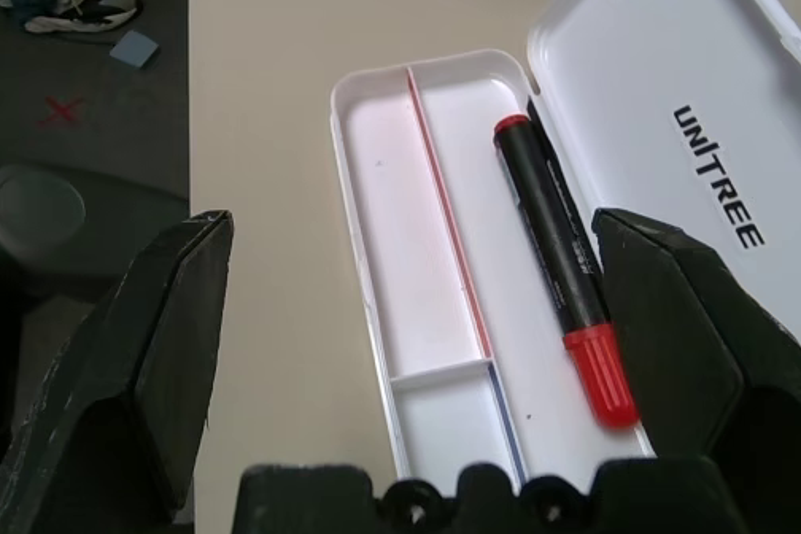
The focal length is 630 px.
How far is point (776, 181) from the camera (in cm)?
17.5
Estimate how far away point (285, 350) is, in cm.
23.3
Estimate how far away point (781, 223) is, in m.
0.173
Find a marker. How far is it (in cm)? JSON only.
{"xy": [568, 261], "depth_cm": 22.0}
